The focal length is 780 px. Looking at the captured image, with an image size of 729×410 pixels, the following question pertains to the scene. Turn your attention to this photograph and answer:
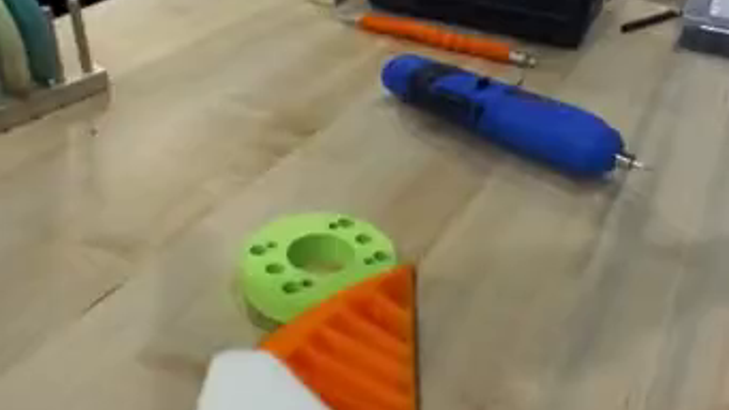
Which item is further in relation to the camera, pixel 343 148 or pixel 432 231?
pixel 343 148

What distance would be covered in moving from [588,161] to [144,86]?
36.4cm

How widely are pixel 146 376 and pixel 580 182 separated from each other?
33.2 centimetres

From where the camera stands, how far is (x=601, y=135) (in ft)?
1.787

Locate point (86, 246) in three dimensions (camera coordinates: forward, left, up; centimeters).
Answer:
(47.2, 16.3, -2.5)

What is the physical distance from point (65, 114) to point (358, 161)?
0.228m

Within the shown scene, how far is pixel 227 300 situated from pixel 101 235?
0.101m

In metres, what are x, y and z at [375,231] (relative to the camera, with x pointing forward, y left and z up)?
(0.462, -0.007, -0.016)

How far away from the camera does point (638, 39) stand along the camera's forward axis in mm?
817

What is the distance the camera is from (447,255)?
0.479 metres

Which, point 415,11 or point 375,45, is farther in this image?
point 415,11

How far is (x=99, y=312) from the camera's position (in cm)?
42.2

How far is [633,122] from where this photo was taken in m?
0.645

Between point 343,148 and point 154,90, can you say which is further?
point 154,90

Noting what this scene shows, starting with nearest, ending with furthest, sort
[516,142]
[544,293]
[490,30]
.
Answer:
[544,293] < [516,142] < [490,30]

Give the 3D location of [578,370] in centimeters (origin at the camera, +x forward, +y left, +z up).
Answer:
(39.7, -11.2, -8.7)

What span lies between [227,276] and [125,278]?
2.22 inches

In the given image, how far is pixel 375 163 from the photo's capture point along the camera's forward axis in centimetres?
56.9

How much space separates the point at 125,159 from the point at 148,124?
5.3cm

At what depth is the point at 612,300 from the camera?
446 millimetres

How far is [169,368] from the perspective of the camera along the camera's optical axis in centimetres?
38.9

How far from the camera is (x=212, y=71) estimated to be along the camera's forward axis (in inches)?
27.24

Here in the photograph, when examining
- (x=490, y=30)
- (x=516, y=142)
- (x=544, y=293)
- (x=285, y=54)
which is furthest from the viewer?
(x=490, y=30)
